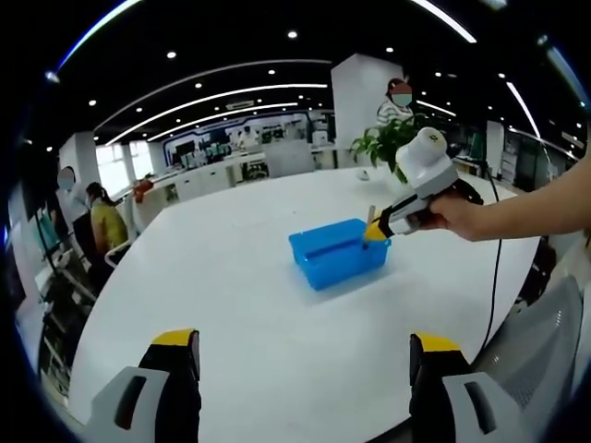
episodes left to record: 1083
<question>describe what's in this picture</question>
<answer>A fisheye view of an open office shows a hand holding a white and black gripper with yellow tips over a blue bin on a white table, with people and a green plant in the background.</answer>
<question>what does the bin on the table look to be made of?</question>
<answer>It looks like plastic.</answer>
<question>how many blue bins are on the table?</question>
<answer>There is one blue bin.</answer>
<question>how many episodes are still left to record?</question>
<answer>1083 episodes</answer>
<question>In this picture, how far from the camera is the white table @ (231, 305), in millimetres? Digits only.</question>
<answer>307</answer>
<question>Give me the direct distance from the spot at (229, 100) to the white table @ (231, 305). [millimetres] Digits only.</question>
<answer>5300</answer>
